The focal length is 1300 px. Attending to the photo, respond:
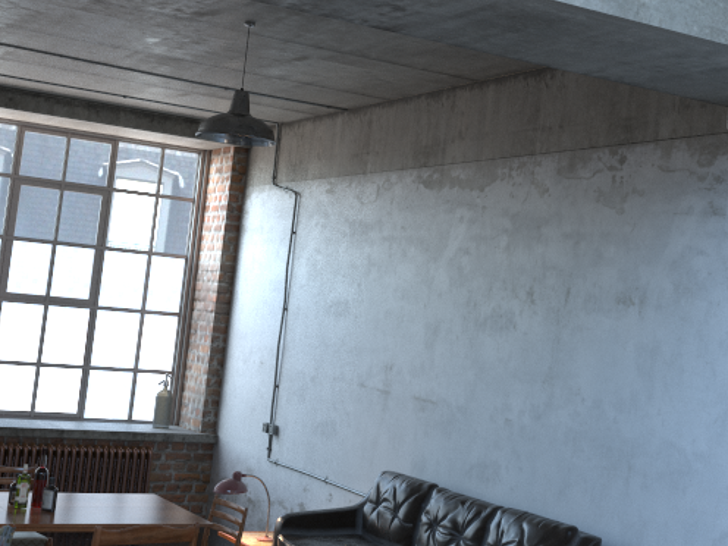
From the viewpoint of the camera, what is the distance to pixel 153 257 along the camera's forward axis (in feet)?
45.2

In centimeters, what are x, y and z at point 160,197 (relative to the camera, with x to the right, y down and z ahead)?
(-209, -79, 1378)

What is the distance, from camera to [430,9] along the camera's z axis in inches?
213

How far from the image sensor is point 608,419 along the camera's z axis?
7631 millimetres

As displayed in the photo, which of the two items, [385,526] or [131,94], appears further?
[131,94]

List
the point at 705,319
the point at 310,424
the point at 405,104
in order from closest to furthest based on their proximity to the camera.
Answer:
the point at 705,319 → the point at 405,104 → the point at 310,424

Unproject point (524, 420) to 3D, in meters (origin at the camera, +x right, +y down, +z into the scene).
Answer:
(1.04, 0.95, 8.41)

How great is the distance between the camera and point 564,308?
8142 millimetres

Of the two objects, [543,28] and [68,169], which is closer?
[543,28]

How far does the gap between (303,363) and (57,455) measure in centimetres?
254

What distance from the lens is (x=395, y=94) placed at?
1035 cm

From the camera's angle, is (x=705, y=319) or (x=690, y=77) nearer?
(x=690, y=77)

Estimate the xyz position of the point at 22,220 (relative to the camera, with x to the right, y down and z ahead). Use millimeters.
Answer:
(-3326, -526, 13194)

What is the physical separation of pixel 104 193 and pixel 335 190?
3.18 meters

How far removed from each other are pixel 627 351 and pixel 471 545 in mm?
1597

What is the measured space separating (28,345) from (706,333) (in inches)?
320

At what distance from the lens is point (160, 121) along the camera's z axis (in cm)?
1288

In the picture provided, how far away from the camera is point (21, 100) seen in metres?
12.3

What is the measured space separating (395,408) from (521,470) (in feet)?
5.87

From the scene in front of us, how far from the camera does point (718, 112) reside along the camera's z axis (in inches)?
276

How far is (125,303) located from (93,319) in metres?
0.36

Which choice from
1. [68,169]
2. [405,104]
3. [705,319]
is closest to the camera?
[705,319]

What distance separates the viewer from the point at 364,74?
961cm
